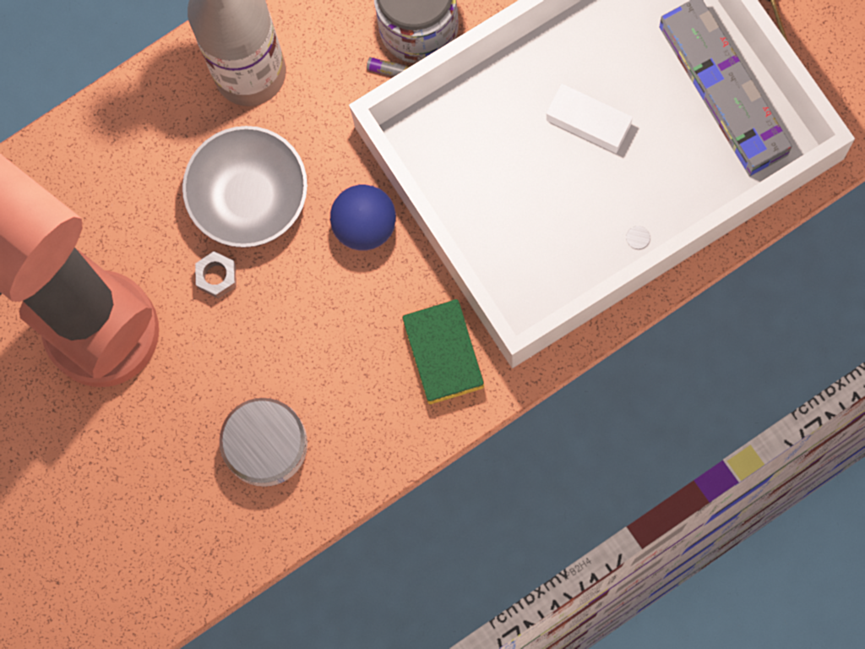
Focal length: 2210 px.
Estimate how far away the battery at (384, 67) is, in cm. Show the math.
True size ~ 3.7 cm
Endpoints: (366, 63), (401, 71)
Size in the image = sqrt((401 - 366)**2 + (71 - 63)**2) = 36 px
Depth = focal length * true size / size in the image = 2210 * 3.7 / 36 = 227.1 cm
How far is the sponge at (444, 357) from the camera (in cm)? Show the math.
True size ~ 9.4 cm
Endpoints: (429, 306), (456, 395)
Size in the image = sqrt((456 - 429)**2 + (395 - 306)**2) = 93 px
Depth = focal length * true size / size in the image = 2210 * 9.4 / 93 = 223.4 cm
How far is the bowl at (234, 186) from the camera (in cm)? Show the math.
True size ~ 12.4 cm
Endpoints: (182, 186), (306, 186)
Size in the image = 306 - 182 = 124 px
Depth = focal length * true size / size in the image = 2210 * 12.4 / 124 = 221.0 cm
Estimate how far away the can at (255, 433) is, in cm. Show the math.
True size ~ 8.7 cm
Endpoints: (232, 410), (294, 472)
Size in the image = sqrt((294 - 232)**2 + (472 - 410)**2) = 88 px
Depth = focal length * true size / size in the image = 2210 * 8.7 / 88 = 218.5 cm
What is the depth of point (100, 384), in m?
2.207
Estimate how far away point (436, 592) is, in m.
2.972
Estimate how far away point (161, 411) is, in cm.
222.1
